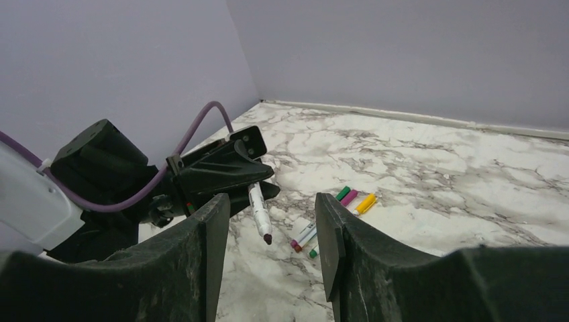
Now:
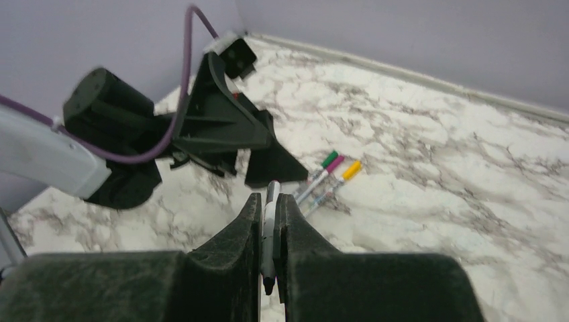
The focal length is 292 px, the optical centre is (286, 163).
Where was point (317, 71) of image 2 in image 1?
[326, 122]
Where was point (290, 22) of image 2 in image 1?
[300, 85]
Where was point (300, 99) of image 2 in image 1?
[311, 146]
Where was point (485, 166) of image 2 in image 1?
[514, 189]
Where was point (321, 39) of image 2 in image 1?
[329, 96]
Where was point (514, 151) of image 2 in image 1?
[544, 173]
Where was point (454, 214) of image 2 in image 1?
[488, 240]
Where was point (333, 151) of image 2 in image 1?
[345, 187]
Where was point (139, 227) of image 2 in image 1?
hidden
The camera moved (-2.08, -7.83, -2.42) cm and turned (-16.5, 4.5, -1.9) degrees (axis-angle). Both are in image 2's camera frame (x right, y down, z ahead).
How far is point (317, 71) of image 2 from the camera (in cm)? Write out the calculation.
In image 1: (326, 122)
Lens distortion: small
Corrected for the turn = (326, 122) rotated by (16.5, -4.5, 1.9) degrees = (308, 32)
Disparity in y = 32 - 71 = -39 px
Pixels from centre = 32 - 163 = -131 px
Depth = (focal length * move down - pixels from centre * move ahead) / disparity = (292 * (-7.83) - (-131) * (-2.42)) / (-39) = (-2286.36 - 317.02) / (-39) = -2603.38 / (-39) = 66.8 cm
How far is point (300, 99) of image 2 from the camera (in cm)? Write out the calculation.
In image 1: (311, 146)
Lens distortion: small
Corrected for the turn = (311, 146) rotated by (16.5, -4.5, 1.9) degrees = (291, 58)
Disparity in y = 58 - 99 = -41 px
Pixels from centre = 58 - 163 = -105 px
Depth = (focal length * move down - pixels from centre * move ahead) / disparity = (292 * (-7.83) - (-105) * (-2.42)) / (-41) = (-2286.36 - 254.1) / (-41) = -2540.46 / (-41) = 62.0 cm
